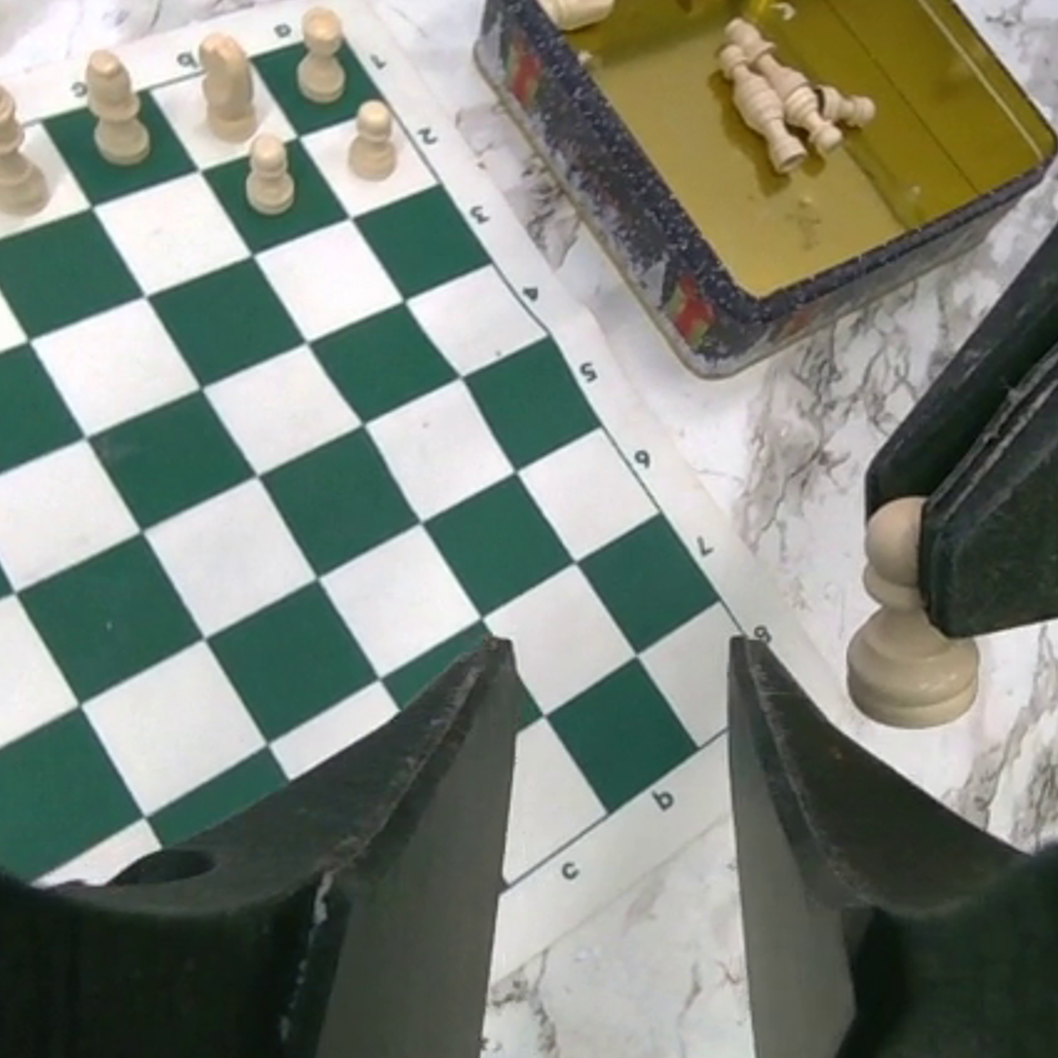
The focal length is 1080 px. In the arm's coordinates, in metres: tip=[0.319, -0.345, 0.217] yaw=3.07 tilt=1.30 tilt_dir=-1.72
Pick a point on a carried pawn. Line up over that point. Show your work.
Carried pawn: pixel (907, 663)
Going straight down, the gripper lands at: (464, 847)
Error right in the picture ≈ 0.028 m
Error up in the picture ≈ -0.006 m, ignoring height (the point only appears above the landing spot because of the viewpoint)
Picture right, in the arm's axes = (cos(yaw), sin(yaw)) = (cos(3.07), sin(3.07)) = (-0.997, 0.072)
Picture up, in the arm's axes = (-sin(yaw), cos(yaw)) = (-0.072, -0.997)
Move = error right × picture right + error up × picture up = 0.028 × (-0.997, 0.072) + (-0.006) × (-0.072, -0.997) = (-0.027, 0.008) m
Target = tip + move = (0.319, -0.345) + (-0.027, 0.008) = (0.292, -0.337) m
Distance to move = √((-0.027)² + 0.008²) = 0.028 m
Lined up before moving (within 0.02 m)? 0.028 ≥ 0.02, so no
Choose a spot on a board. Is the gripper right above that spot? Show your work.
Board: pixel (93, 481)
Going straight down, the gripper lands at: (464, 847)
Error right in the picture ≈ -0.120 m
Error up in the picture ≈ 0.102 m
Picture right, in the arm's axes = (cos(yaw), sin(yaw)) = (cos(3.07), sin(3.07)) = (-0.997, 0.072)
Picture up, in the arm's axes = (-sin(yaw), cos(yaw)) = (-0.072, -0.997)
Move = error right × picture right + error up × picture up = -0.120 × (-0.997, 0.072) + 0.102 × (-0.072, -0.997) = (0.112, -0.110) m
Target = tip + move = (0.319, -0.345) + (0.112, -0.110) = (0.431, -0.455) m
Distance to move = √(0.112² + (-0.110)²) = 0.157 m
Lined up (within 0.02 m)? 0.157 ≥ 0.02, so no
